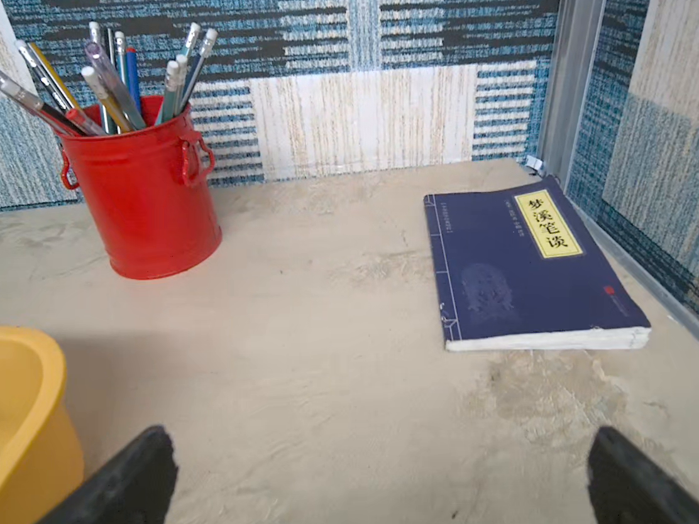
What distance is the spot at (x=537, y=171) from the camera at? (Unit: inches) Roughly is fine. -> approx. 20 in
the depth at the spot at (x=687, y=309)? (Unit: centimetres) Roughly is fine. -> approx. 35 cm
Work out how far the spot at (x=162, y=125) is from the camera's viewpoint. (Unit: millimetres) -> approx. 310 mm
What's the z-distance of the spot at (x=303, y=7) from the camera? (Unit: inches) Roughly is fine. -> approx. 16 in
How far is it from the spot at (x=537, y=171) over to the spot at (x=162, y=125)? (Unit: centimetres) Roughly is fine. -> approx. 41 cm
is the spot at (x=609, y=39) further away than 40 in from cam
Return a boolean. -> false
